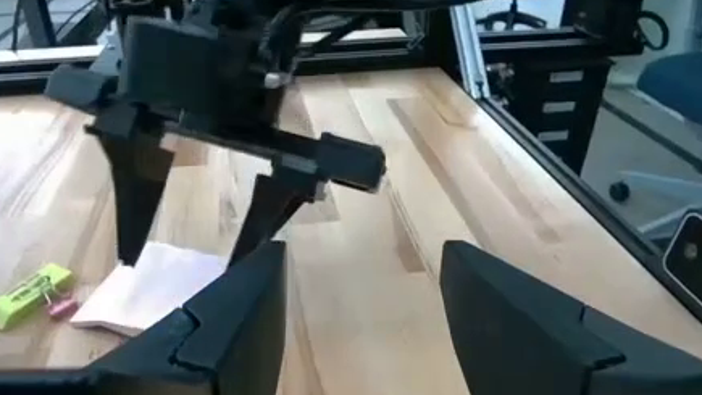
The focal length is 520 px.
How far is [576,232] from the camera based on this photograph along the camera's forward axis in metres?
0.376

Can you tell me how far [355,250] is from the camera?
357 millimetres

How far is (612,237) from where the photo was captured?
374mm

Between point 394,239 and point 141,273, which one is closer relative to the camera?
point 141,273

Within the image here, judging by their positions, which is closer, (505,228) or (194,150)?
(505,228)

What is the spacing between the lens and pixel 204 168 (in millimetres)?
446

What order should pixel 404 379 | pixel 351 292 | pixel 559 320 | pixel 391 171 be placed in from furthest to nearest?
pixel 391 171 → pixel 351 292 → pixel 404 379 → pixel 559 320

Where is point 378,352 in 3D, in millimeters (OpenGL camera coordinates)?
(14, -83, -286)

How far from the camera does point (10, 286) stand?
0.321 meters

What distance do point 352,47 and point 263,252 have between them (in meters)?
0.610

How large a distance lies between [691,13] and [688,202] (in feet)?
1.906

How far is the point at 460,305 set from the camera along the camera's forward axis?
97mm

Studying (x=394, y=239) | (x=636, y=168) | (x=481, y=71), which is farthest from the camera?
(x=636, y=168)

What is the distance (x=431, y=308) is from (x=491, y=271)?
0.230 m

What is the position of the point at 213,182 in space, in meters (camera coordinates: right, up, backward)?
(-0.113, 0.012, -0.426)

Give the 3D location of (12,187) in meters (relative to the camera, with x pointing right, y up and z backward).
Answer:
(-0.281, 0.008, -0.417)

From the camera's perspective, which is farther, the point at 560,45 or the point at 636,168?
the point at 636,168

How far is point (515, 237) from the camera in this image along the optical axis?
0.372 meters

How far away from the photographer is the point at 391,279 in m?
0.334

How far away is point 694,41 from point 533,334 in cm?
196.2

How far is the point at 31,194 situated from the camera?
40.8 cm

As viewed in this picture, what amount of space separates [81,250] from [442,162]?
29.4 centimetres

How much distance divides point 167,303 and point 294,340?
0.272 feet
